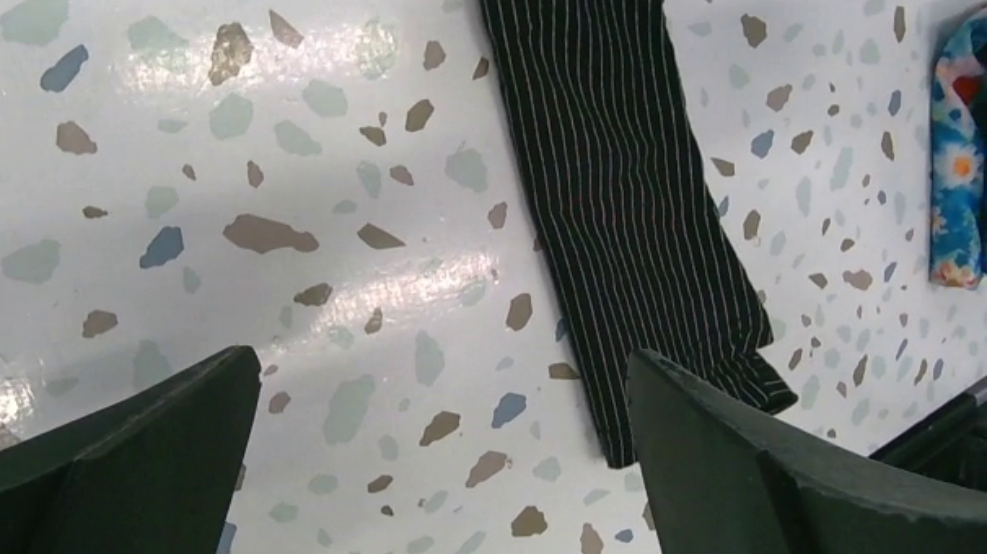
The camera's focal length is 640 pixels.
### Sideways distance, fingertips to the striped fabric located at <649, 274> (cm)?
8.6 right

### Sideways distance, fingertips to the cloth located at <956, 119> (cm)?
30.8 right

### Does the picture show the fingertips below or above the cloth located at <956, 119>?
below

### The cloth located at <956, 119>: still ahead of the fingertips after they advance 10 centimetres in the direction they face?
yes

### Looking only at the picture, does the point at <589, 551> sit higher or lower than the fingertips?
lower

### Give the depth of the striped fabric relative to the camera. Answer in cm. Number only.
28.5

